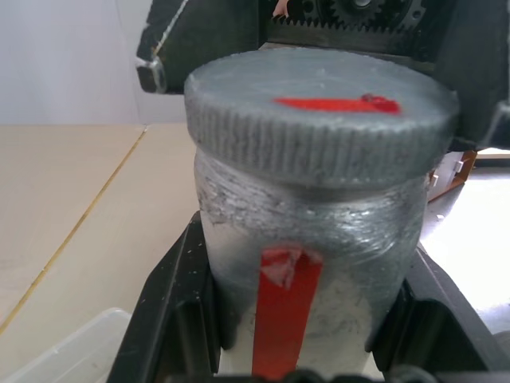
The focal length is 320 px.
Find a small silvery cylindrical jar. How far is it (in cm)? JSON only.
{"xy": [319, 197], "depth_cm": 5.1}
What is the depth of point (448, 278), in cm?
6.4
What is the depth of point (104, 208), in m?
0.39
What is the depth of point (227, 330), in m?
0.07
